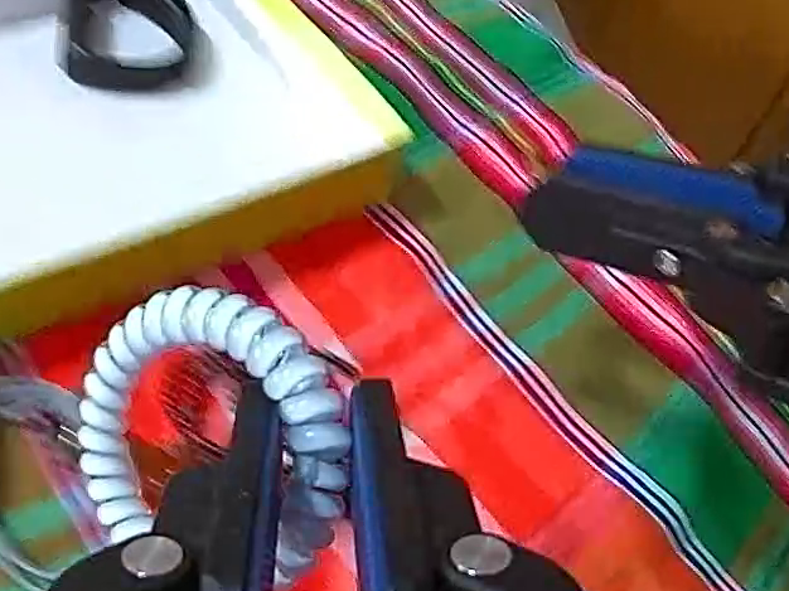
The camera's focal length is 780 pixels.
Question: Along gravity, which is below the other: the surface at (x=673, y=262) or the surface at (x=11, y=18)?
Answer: The surface at (x=11, y=18)

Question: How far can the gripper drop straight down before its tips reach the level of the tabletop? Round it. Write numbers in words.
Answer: Eight centimetres

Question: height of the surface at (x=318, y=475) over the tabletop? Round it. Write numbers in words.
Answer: Eight centimetres

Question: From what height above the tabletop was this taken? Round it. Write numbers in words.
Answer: Nineteen centimetres

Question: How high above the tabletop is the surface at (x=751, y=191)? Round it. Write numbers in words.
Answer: Ten centimetres

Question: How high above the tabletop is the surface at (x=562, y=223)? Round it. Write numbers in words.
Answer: Eight centimetres

